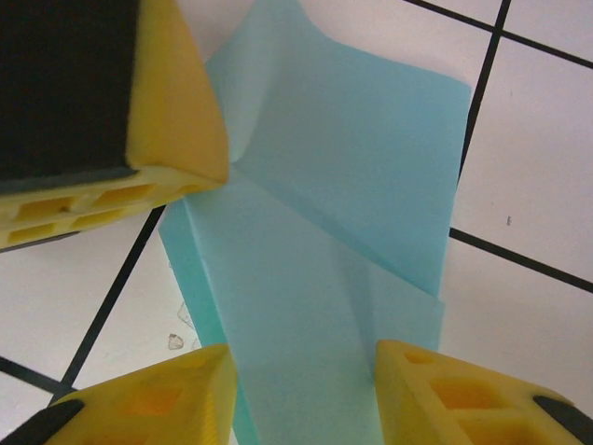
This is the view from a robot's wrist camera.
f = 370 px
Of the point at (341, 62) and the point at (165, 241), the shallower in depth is the point at (165, 241).
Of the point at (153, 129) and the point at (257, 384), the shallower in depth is the point at (153, 129).
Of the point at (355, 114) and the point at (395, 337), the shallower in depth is the point at (395, 337).
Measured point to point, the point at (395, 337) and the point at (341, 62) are 11.3 centimetres apart.
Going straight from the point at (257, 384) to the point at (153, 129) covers 9.4 centimetres.
